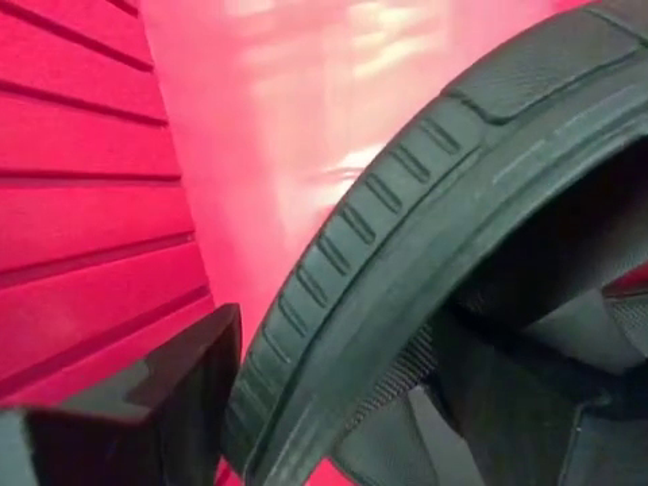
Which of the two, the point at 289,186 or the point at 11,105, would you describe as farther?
the point at 289,186

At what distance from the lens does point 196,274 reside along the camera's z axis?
24.8 centimetres

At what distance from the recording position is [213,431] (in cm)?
8.0

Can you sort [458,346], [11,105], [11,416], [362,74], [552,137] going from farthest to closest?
[362,74] → [11,105] → [458,346] → [552,137] → [11,416]

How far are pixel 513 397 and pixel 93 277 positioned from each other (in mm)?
160

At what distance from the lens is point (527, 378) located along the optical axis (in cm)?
7.0

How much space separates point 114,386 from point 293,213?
0.182 m

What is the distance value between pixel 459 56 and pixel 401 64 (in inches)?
1.08

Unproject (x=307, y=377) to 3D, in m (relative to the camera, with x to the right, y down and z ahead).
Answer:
(-0.003, 0.022, 0.070)

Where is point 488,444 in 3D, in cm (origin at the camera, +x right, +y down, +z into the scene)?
(3.1, 3.8, 8.2)

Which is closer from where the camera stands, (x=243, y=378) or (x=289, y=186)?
(x=243, y=378)

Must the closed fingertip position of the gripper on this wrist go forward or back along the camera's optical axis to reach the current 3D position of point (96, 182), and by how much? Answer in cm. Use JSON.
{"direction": "forward", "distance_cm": 7.8}

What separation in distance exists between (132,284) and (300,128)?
0.115 meters

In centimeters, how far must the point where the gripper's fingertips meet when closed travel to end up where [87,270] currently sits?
11.8

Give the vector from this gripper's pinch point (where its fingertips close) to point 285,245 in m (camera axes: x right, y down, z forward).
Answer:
(-0.026, -0.019, 0.135)

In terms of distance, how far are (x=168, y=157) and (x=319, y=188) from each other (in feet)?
0.293

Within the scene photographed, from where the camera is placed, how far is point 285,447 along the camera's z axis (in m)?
0.073

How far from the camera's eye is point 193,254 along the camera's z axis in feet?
0.821

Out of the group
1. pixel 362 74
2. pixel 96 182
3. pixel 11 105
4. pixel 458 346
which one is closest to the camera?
pixel 458 346

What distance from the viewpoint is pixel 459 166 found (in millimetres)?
64

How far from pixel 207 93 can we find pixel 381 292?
21.1 cm

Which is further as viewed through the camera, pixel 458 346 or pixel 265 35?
pixel 265 35

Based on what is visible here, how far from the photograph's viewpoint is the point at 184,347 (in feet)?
0.255

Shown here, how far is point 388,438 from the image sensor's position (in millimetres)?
207

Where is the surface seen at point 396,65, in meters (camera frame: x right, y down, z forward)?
(0.036, -0.088, 0.219)

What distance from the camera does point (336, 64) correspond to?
22.4cm

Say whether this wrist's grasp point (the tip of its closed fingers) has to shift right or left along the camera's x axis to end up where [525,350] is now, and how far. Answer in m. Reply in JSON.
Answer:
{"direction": "right", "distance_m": 0.031}
